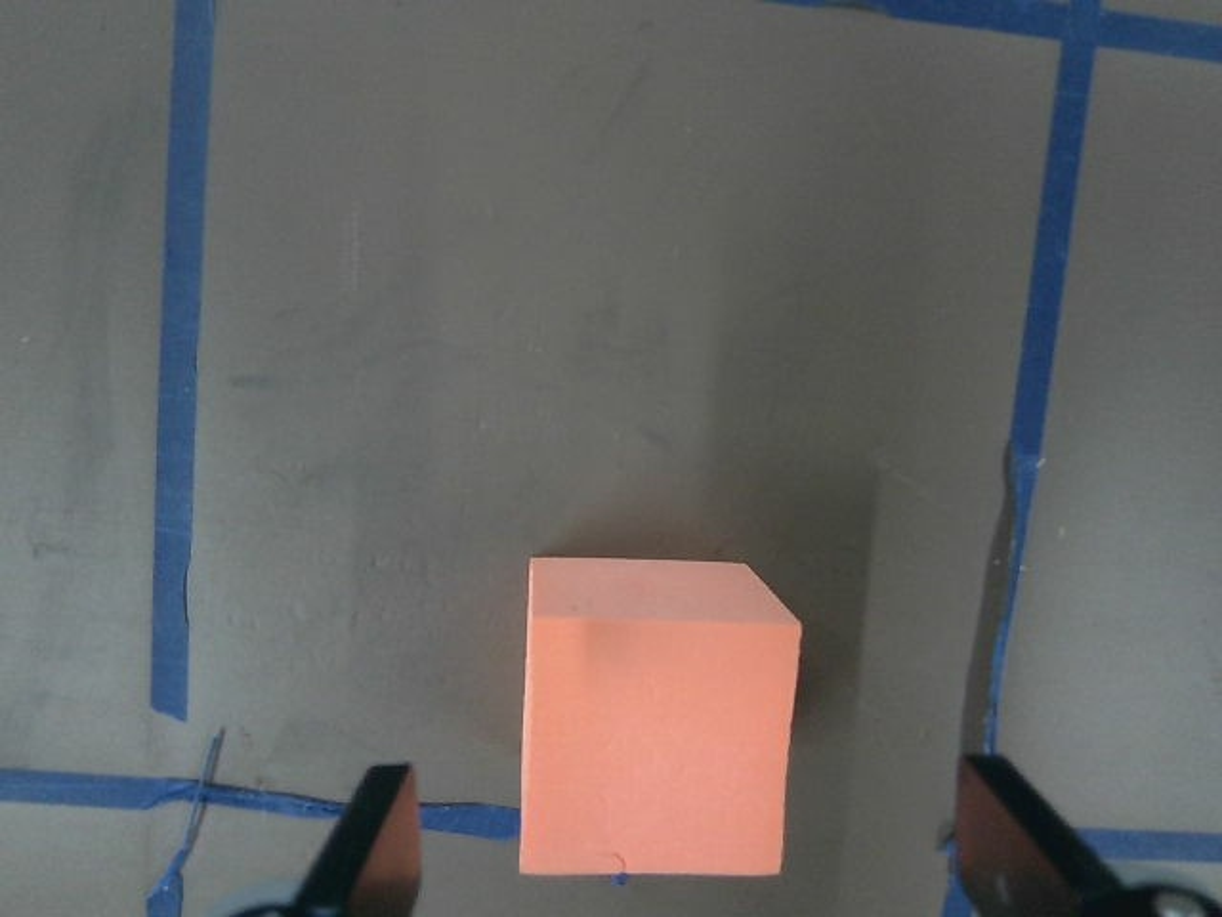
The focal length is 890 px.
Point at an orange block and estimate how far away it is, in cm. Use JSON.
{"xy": [659, 660], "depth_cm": 19.5}
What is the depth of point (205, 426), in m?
0.24
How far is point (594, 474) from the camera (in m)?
0.25
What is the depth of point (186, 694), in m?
0.25
